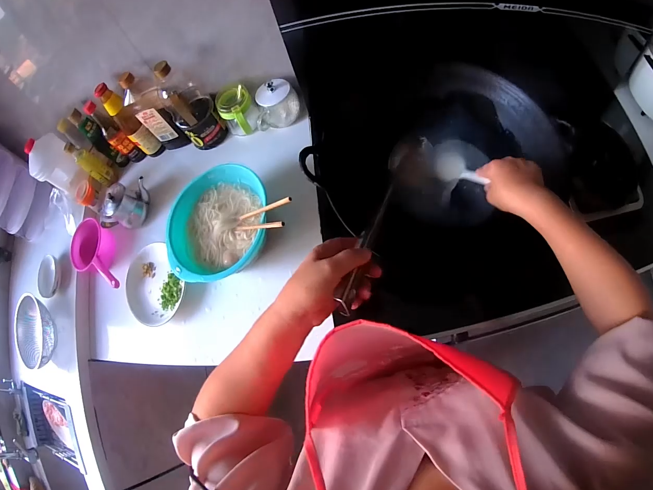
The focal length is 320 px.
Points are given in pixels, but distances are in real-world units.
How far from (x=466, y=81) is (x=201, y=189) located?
56.0 cm

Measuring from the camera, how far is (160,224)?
2.449 feet

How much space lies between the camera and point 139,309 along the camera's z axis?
63.6cm

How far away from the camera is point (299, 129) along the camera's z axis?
700 mm

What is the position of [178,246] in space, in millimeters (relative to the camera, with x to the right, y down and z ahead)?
(-295, 6, 590)

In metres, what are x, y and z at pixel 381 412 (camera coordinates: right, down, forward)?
(0.049, 0.165, 0.280)

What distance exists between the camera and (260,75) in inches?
25.06

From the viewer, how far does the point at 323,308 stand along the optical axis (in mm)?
331

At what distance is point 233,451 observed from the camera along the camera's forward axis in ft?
0.91

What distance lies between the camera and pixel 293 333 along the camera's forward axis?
33.2cm

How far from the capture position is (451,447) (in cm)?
21.1

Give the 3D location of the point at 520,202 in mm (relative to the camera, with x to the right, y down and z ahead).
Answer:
(235, -49, 338)

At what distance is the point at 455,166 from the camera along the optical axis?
1.710ft

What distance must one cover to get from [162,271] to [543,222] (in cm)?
71.8

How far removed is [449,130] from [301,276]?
0.42 m

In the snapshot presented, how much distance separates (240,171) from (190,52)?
0.29m
